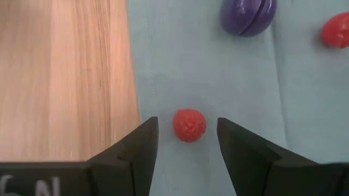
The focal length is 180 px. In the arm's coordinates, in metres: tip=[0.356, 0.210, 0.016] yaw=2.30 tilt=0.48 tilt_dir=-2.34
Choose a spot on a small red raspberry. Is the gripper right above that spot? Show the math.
Small red raspberry: pixel (188, 124)
Where the gripper would land: (191, 127)
Offset right in the image ≈ -0.001 m
Offset up in the image ≈ 0.001 m
Image right, in the arm's axes = (cos(yaw), sin(yaw)) = (cos(2.30), sin(2.30)) = (-0.666, 0.746)
Image up, in the arm's axes = (-sin(yaw), cos(yaw)) = (-0.746, -0.666)
Move = offset right × image right + offset up × image up = -0.001 × (-0.666, 0.746) + 0.001 × (-0.746, -0.666) = (0.000, -0.001) m
Goal = tip + move = (0.356, 0.210) + (0.000, -0.001) = (0.356, 0.209) m
Length of the move = √(0.000² + (-0.001)²) = 0.001 m
Lined up (within 0.02 m)? 0.001 < 0.02, so yes
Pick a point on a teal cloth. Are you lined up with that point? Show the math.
Teal cloth: pixel (218, 81)
Where the gripper would land: (191, 127)
Offset right in the image ≈ 0.021 m
Offset up in the image ≈ 0.032 m
Image right, in the arm's axes = (cos(yaw), sin(yaw)) = (cos(2.30), sin(2.30)) = (-0.666, 0.746)
Image up, in the arm's axes = (-sin(yaw), cos(yaw)) = (-0.746, -0.666)
Move = offset right × image right + offset up × image up = 0.021 × (-0.666, 0.746) + 0.032 × (-0.746, -0.666) = (-0.038, -0.006) m
Goal = tip + move = (0.356, 0.210) + (-0.038, -0.006) = (0.318, 0.204) m
Length of the move = √((-0.038)² + (-0.006)²) = 0.038 m
Lined up (within 0.02 m)? 0.038 ≥ 0.02, so no
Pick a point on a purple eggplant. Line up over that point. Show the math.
Purple eggplant: pixel (248, 16)
Where the gripper would land: (191, 127)
Offset right in the image ≈ 0.034 m
Offset up in the image ≈ 0.066 m
Image right, in the arm's axes = (cos(yaw), sin(yaw)) = (cos(2.30), sin(2.30)) = (-0.666, 0.746)
Image up, in the arm's axes = (-sin(yaw), cos(yaw)) = (-0.746, -0.666)
Move = offset right × image right + offset up × image up = 0.034 × (-0.666, 0.746) + 0.066 × (-0.746, -0.666) = (-0.072, -0.019) m
Goal = tip + move = (0.356, 0.210) + (-0.072, -0.019) = (0.284, 0.191) m
Length of the move = √((-0.072)² + (-0.019)²) = 0.074 m
Lined up to begin with (within 0.02 m)? 0.074 ≥ 0.02, so no
